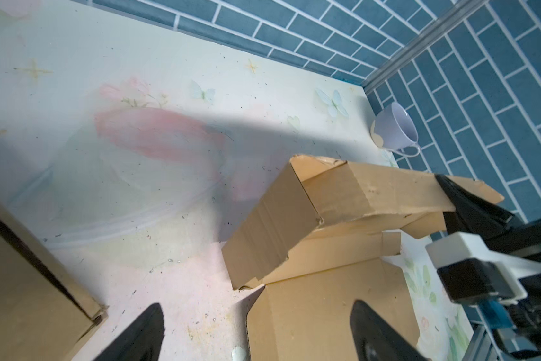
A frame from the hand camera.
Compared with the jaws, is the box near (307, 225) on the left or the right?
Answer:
right
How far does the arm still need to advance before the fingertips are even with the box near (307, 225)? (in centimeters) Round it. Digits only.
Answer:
7
